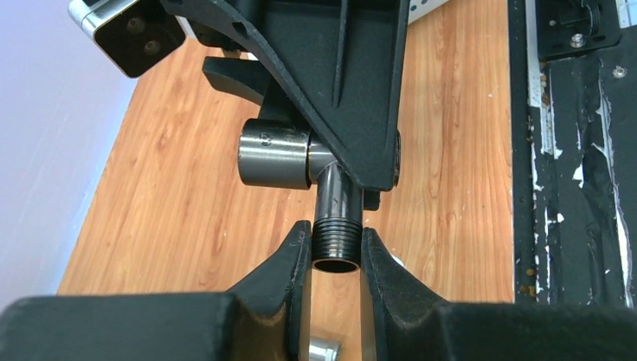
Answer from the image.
### Length of the straight line joining the spot at pixel (437, 110) and the spot at pixel (588, 142)? I need it in centimetres. Digits only.
15.1

### Work out how far the spot at pixel (514, 278) is from the spot at pixel (224, 80). I need it in centimetres. Digits only.
28.5

### Give me the range from the camera to the spot at pixel (530, 23). I need it in centimetres. Digits only.
40.0

### What's the depth of the spot at pixel (224, 80) in this frame? I need it in centimetres. Digits only.
20.3

### Checking: how far is the spot at pixel (387, 132) from my camera right now? I need it in centimetres. Digits only.
13.8

### What depth would a depth sensor at the camera report for the spot at pixel (437, 110)? I need it in centimetres. Digits only.
41.6

### What's the distance to the spot at pixel (193, 132) from the camera position? I need it in centimetres. Digits only.
63.0

### If I'm looking through this camera, how far away is the spot at pixel (588, 142)? I need it in centimetres. Digits only.
32.4

